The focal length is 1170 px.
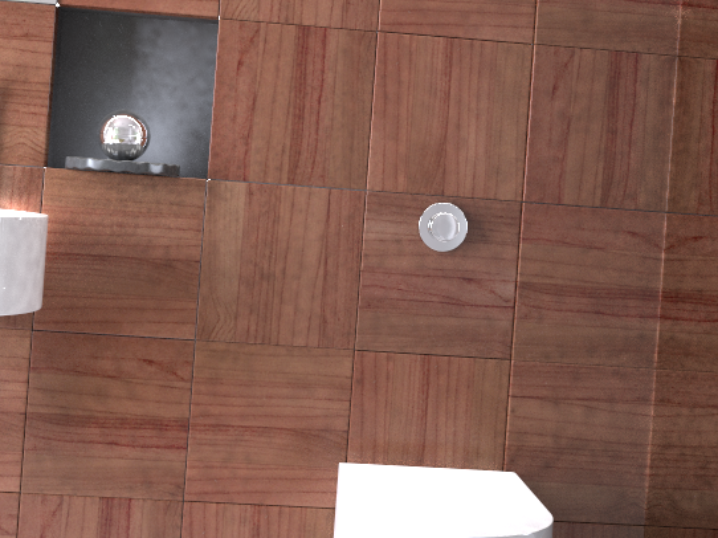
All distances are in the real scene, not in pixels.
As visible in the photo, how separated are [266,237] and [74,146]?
447 millimetres

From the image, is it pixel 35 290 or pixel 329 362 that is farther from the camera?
pixel 329 362

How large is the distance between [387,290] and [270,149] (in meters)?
0.37

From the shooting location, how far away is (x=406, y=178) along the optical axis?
2337 mm

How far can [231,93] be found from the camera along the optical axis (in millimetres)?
2294

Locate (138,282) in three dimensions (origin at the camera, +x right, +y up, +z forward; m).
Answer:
(-0.43, -0.03, 2.31)

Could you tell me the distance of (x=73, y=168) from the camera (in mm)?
2390

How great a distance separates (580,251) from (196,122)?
83 centimetres

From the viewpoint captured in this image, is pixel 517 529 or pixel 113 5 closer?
pixel 517 529

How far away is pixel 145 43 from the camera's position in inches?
93.9

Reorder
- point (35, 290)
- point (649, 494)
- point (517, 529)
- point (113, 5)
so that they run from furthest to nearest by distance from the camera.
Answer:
1. point (649, 494)
2. point (113, 5)
3. point (35, 290)
4. point (517, 529)

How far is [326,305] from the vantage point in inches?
92.3

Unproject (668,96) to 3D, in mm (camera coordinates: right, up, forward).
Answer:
(627, 351, 2373)

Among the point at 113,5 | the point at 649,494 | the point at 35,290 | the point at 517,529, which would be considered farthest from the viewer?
the point at 649,494

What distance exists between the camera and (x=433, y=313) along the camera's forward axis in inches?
93.0

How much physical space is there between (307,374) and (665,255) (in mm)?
758

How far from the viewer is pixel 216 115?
90.4 inches

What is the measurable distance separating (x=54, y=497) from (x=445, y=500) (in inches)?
31.2

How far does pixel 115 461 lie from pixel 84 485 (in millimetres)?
77

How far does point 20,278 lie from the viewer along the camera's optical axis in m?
1.99

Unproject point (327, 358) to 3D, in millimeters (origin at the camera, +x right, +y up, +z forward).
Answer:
(-62, -176, 2352)

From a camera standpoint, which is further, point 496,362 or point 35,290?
point 496,362

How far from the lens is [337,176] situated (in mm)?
2328
